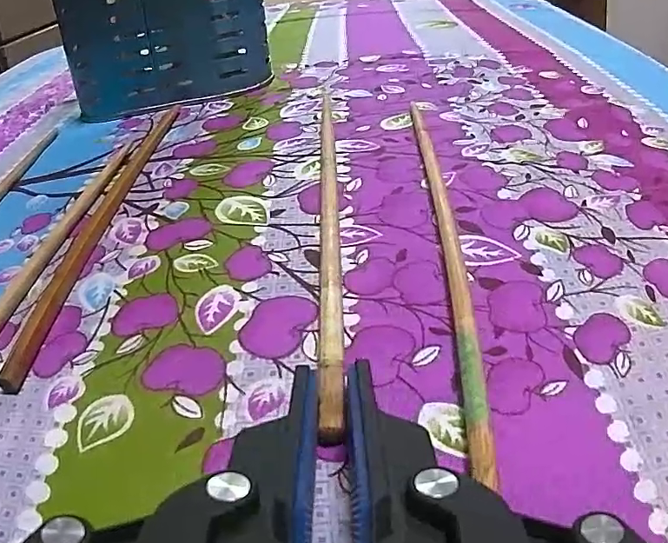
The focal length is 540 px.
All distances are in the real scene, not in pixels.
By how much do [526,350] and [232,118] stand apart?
235 mm

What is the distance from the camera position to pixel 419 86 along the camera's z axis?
325 millimetres

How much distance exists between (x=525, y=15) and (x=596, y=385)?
1.738ft

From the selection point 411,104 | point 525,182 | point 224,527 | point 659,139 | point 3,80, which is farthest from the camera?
point 3,80

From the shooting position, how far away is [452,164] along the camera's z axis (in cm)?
23.1

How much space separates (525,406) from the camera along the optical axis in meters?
0.125

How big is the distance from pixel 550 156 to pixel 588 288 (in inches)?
3.86

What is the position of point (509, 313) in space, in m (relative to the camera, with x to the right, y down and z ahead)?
(0.052, 0.013, 0.152)

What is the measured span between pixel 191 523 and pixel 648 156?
0.253m

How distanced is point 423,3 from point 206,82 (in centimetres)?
39.7

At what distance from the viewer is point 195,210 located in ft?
0.726

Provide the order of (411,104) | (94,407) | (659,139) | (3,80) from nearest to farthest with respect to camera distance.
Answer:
(94,407) < (659,139) < (411,104) < (3,80)

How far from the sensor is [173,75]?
1.090 ft

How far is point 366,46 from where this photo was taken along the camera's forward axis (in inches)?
16.93

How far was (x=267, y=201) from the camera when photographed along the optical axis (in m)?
0.220

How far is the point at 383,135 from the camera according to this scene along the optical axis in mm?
264

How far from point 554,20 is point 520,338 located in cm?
49.5

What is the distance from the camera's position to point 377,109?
0.970 feet

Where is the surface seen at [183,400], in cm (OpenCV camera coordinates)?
(-4.1, 3.5, 13.8)

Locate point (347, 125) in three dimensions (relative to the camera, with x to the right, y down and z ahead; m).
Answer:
(0.008, -0.079, 0.281)

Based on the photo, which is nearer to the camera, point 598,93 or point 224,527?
point 224,527

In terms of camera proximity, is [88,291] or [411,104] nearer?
[88,291]

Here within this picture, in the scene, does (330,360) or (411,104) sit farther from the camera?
(411,104)
